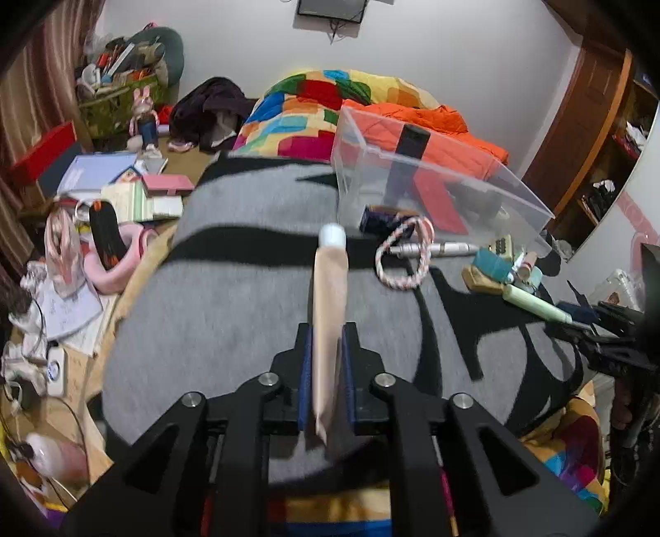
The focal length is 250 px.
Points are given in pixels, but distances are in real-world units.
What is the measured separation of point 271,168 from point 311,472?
11.04 inches

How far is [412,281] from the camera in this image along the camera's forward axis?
0.180 meters

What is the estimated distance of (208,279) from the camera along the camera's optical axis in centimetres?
14.7

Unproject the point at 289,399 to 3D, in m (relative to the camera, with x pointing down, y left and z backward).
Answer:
(0.042, 0.013, -0.072)

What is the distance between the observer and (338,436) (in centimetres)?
10.3

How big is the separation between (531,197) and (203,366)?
0.386m

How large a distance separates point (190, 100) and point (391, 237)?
3.114 ft

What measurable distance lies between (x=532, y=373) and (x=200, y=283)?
10.03 inches

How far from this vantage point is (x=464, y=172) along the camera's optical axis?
0.340 m

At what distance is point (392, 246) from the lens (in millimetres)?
203

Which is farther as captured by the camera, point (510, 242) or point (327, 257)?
point (510, 242)

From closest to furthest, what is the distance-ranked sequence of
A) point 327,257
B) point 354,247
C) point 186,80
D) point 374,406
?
1. point 374,406
2. point 327,257
3. point 354,247
4. point 186,80

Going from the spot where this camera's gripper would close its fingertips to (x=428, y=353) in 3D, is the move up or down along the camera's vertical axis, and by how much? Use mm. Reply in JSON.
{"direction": "down", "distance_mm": 20}

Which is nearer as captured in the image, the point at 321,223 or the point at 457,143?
the point at 321,223

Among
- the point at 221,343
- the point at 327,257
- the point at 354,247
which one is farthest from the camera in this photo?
the point at 354,247

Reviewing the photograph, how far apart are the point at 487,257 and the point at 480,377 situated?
10.9 cm

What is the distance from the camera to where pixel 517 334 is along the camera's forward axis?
0.168m

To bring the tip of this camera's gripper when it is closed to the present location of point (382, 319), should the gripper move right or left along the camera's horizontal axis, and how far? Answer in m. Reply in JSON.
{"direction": "right", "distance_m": 0.034}

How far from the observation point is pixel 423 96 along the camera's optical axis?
2.641 ft

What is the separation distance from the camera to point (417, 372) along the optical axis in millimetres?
135

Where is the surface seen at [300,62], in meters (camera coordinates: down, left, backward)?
(-1.340, 0.193, -1.260)

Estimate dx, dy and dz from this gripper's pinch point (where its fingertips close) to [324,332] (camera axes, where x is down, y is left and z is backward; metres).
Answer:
(0.000, 0.003, -0.001)

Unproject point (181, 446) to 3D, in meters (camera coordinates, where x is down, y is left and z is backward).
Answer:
(0.045, 0.038, -0.044)

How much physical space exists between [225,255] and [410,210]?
0.156 metres

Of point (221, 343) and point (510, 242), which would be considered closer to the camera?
point (221, 343)

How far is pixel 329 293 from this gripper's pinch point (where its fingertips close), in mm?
27

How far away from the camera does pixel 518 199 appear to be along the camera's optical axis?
19.8cm
